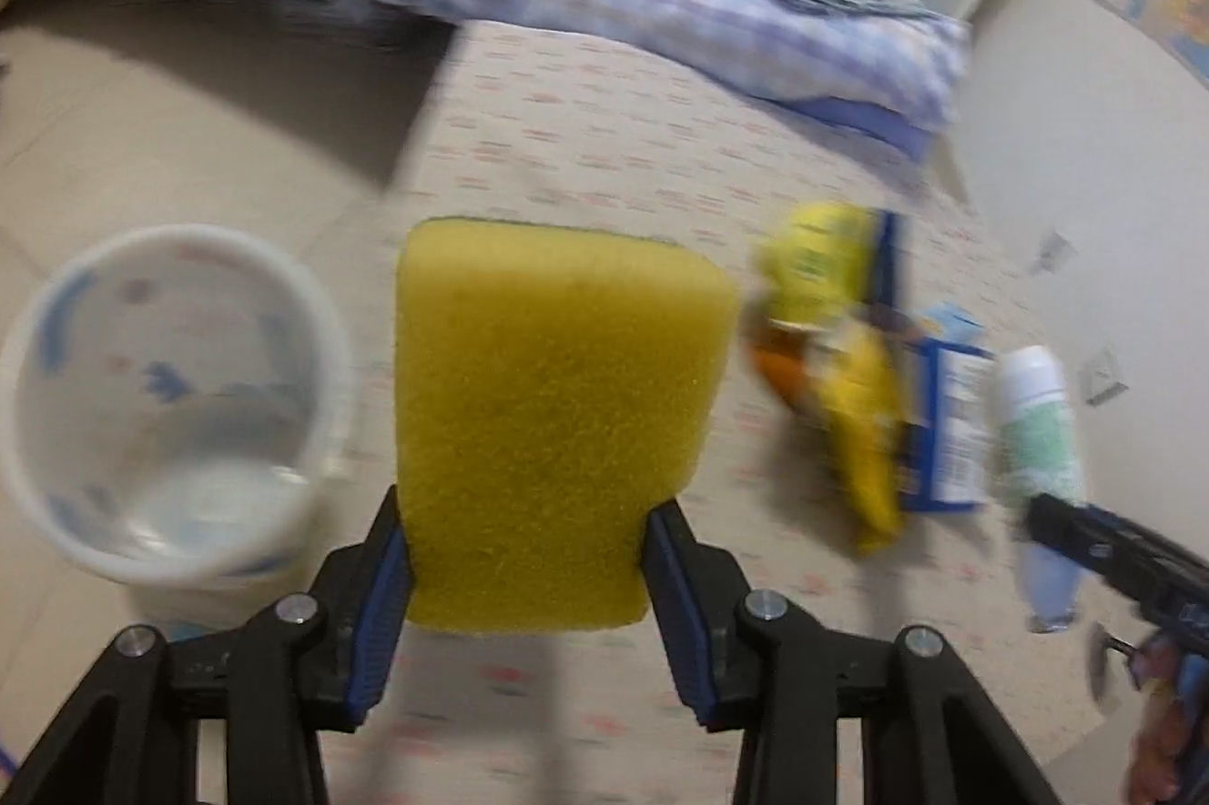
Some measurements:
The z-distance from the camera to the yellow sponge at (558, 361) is 3.5 in.
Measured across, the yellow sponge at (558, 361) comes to 2.2 in.
